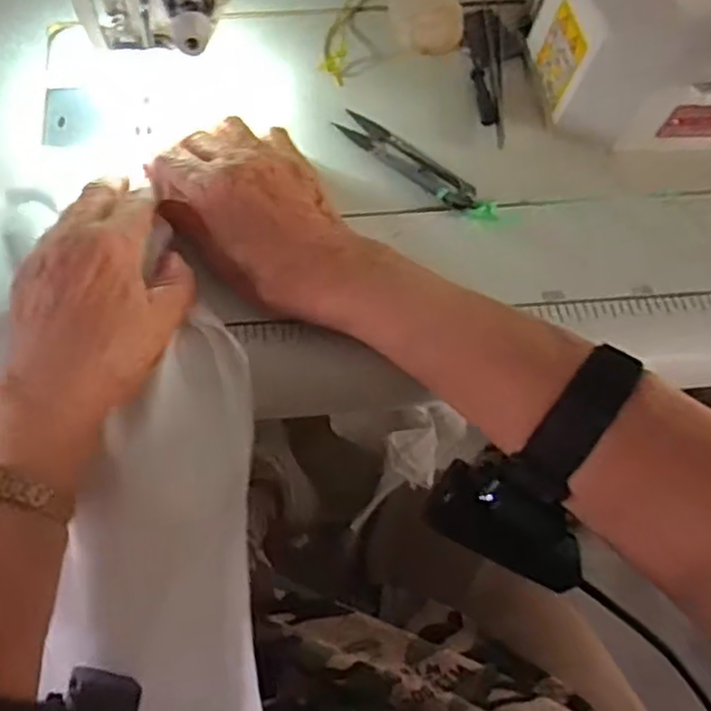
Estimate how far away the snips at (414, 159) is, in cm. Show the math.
Edge pixels: (346, 112), (482, 205)
Actual size ≈ 10.0 cm
Apparent size = √((482 - 346)² + (205 - 112)²) = 165 px
Focal length ≈ 710 px
Depth = focal length · actual size / apparent size = 710 · 10.0 / 165 = 43.0 cm
